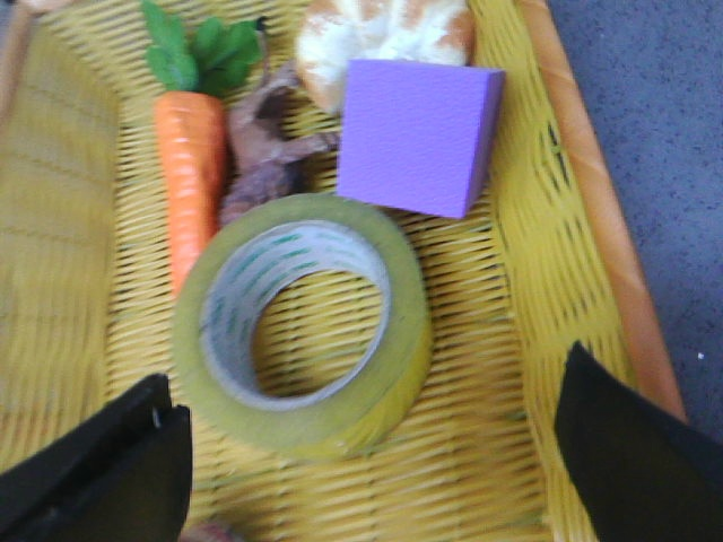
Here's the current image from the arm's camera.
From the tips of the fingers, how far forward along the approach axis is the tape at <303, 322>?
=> 6.3in
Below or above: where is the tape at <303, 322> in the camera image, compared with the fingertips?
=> above
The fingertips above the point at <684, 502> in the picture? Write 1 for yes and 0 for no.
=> 1
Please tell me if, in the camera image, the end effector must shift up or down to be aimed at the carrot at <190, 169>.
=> up
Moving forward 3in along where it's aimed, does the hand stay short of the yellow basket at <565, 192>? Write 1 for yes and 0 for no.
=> 1
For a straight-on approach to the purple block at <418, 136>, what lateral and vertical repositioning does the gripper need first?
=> 0.9in to the right, 1.4in up
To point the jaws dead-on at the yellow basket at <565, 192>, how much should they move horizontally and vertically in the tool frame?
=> 3.1in to the right, 0.7in up
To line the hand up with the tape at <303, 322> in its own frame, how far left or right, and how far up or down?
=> 1.3in to the left, 2.4in down
